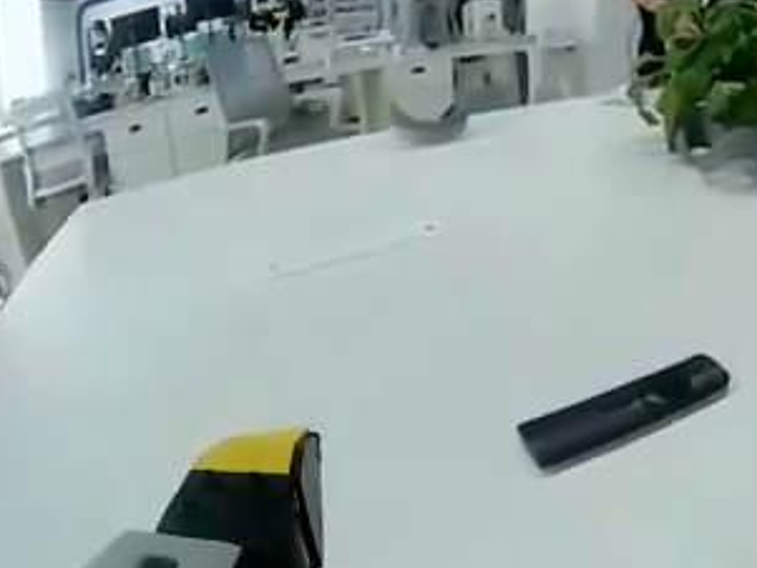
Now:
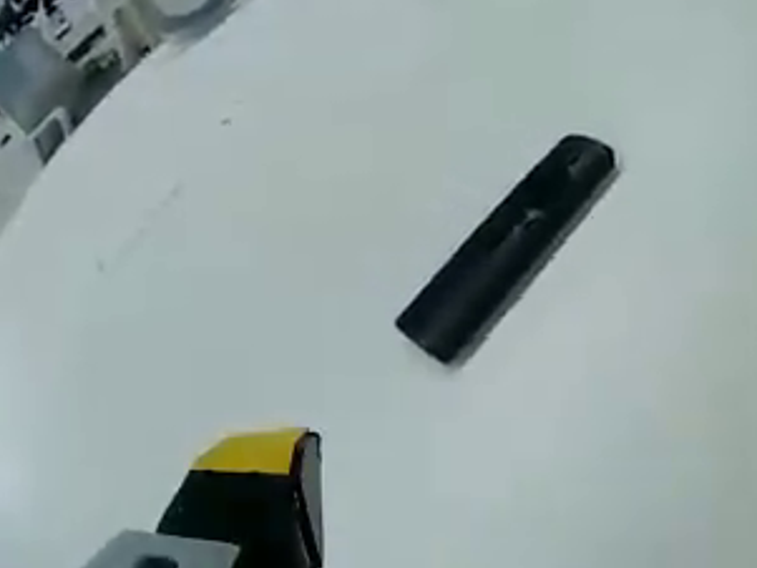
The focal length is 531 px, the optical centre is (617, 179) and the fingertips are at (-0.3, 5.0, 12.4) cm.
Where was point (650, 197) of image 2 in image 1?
[748, 416]
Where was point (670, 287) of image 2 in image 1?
[733, 483]
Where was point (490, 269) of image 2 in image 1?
[603, 422]
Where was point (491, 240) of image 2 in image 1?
[610, 405]
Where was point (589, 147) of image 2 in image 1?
[712, 367]
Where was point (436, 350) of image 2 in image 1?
[540, 456]
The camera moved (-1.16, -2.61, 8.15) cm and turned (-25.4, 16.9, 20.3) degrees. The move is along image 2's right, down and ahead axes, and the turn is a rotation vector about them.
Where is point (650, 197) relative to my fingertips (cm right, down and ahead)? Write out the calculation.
In image 1: (748, 416)
Lens distortion: too large to triangulate
Estimated depth ≈ 29.2 cm
Right of the camera = (x − centre x) × depth / focal length = (650 − 617) × 29.2 / 531 = 1.8 cm
Down from the camera = (y − centre y) × depth / focal length = (197 − 179) × 29.2 / 531 = 1.0 cm
Offset = (right, down, depth) − fingertips = (1.8, 1.0, 29.2) − (-0.3, 5.0, 12.4) = (2.1, -4.0, 16.8) cm
Between the fingers? no
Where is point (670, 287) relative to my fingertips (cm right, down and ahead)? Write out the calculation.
In image 1: (733, 483)
Lens distortion: too large to triangulate
Estimated depth ≈ 25.2 cm
Right of the camera = (x − centre x) × depth / focal length = (670 − 617) × 25.2 / 531 = 2.5 cm
Down from the camera = (y − centre y) × depth / focal length = (287 − 179) × 25.2 / 531 = 5.1 cm
Offset = (right, down, depth) − fingertips = (2.5, 5.1, 25.2) − (-0.3, 5.0, 12.4) = (2.8, 0.1, 12.8) cm
Between the fingers? no
